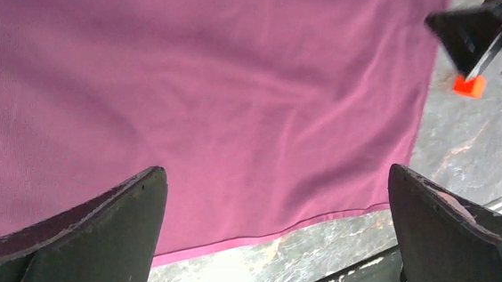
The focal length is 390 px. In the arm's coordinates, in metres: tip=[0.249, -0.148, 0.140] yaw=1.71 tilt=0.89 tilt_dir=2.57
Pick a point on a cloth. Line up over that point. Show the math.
Cloth: at (199, 42)
Going straight down, the gripper lands at: (151, 114)
Offset right in the image ≈ 0.037 m
Offset up in the image ≈ 0.044 m
Image right, in the arm's axes = (cos(yaw), sin(yaw)) = (cos(1.71), sin(1.71)) = (-0.139, 0.990)
Image up, in the arm's axes = (-sin(yaw), cos(yaw)) = (-0.990, -0.139)
Move = offset right × image right + offset up × image up = 0.037 × (-0.139, 0.990) + 0.044 × (-0.990, -0.139) = (-0.049, 0.031) m
Goal = tip + move = (0.249, -0.148) + (-0.049, 0.031) = (0.200, -0.117) m
Length of the move = √((-0.049)² + 0.031²) = 0.058 m
Lined up already (within 0.02 m)? 0.058 ≥ 0.02, so no
